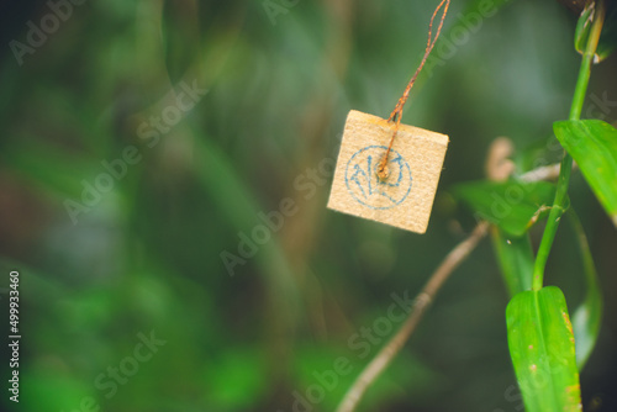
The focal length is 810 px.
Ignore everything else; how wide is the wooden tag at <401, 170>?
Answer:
about 0.032 metres
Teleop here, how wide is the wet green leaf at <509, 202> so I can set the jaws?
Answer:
about 0.017 metres
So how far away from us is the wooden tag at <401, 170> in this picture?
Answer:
about 0.241 metres
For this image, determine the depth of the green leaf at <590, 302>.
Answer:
about 0.262 metres
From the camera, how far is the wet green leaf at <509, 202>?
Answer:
about 0.267 metres
